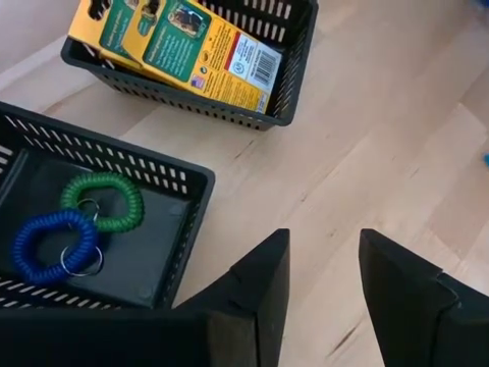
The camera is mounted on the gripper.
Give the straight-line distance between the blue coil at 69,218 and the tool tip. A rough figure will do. My estimate: 193 mm.
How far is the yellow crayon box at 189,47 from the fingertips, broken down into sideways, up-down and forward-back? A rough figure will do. 88 mm left, 70 mm up and 170 mm forward in the gripper frame.
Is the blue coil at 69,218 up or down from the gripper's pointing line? For pointing at the blue coil at 69,218, the required vertical shift in the tool frame is down.
